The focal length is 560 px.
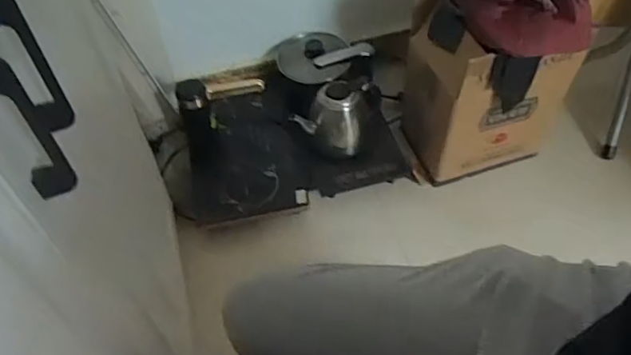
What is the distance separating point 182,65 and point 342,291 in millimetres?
1549

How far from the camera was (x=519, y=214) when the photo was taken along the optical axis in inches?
53.25

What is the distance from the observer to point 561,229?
1.371 metres

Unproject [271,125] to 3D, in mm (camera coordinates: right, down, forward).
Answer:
(-99, -117, 1265)

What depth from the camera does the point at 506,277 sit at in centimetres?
45.6

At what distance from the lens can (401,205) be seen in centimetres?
124.7

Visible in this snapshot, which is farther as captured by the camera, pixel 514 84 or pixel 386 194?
pixel 386 194

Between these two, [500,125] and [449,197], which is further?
[449,197]

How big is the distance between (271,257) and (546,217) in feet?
2.237

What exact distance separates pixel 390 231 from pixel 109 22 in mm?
713

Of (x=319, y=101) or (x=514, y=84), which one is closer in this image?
(x=514, y=84)

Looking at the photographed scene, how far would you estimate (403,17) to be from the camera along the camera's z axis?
4.831 feet

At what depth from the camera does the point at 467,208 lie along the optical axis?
4.262ft

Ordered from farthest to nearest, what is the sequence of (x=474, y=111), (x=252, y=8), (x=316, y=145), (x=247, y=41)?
(x=247, y=41), (x=252, y=8), (x=316, y=145), (x=474, y=111)

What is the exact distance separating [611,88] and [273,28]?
0.936 meters

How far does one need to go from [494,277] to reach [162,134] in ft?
2.914

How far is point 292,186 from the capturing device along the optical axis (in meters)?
1.178

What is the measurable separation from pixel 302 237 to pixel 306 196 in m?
0.101

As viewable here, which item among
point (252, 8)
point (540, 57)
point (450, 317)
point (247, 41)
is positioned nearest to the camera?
point (450, 317)

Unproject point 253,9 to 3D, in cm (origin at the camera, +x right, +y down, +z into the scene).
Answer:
(-17.8, -48.5, 160.5)

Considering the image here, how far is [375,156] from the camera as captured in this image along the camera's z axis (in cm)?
125.2

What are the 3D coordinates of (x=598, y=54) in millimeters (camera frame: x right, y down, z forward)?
(622, -269, 1224)

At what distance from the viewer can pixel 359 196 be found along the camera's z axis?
1.210 m
